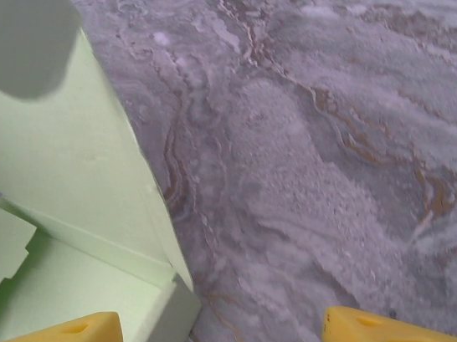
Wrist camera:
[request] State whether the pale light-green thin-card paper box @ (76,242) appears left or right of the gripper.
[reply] left
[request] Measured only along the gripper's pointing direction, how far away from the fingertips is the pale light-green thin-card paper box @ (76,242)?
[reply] 107 mm
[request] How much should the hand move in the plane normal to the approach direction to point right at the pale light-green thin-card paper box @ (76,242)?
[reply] left by 90 mm, down by 40 mm
